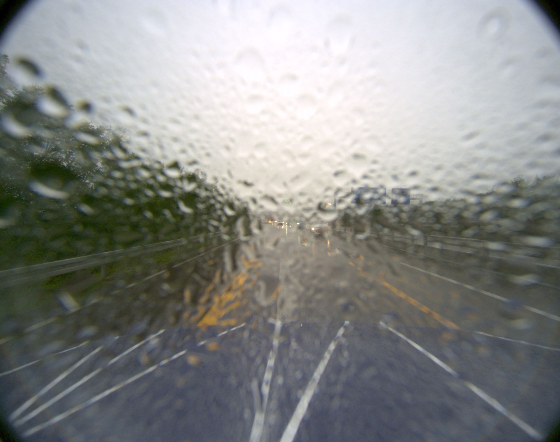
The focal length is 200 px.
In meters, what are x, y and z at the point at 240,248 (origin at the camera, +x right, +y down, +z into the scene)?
(-2.48, 1.54, 12.05)

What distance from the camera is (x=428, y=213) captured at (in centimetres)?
4991

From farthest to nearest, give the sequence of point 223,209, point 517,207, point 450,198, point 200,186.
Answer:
point 450,198, point 517,207, point 223,209, point 200,186

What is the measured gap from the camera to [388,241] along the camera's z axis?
395 inches

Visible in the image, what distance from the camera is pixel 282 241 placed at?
1517 centimetres

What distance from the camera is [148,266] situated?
753 centimetres

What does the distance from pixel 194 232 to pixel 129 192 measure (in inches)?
322

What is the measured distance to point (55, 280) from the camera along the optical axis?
419 cm

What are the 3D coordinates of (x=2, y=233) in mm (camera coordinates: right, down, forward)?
(-8495, 312, 6004)

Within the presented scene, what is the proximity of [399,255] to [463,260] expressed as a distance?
2.96 metres

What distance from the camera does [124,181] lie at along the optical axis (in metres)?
10.9

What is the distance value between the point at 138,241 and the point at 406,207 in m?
71.9

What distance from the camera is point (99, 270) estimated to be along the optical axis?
525cm

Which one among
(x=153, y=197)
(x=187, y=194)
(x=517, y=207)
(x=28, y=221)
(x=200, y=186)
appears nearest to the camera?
(x=28, y=221)

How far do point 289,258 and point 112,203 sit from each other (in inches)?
378

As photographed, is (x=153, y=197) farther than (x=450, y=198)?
No

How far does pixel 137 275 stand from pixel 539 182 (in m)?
51.0

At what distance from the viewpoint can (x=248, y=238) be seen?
32054 mm

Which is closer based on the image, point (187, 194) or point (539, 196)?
point (187, 194)

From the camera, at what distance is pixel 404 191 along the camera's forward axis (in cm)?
5089

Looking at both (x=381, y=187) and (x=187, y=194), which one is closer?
(x=187, y=194)

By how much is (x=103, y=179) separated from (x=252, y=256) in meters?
10.1

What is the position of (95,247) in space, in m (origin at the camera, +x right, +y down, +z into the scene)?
(-9.03, 1.15, 9.58)
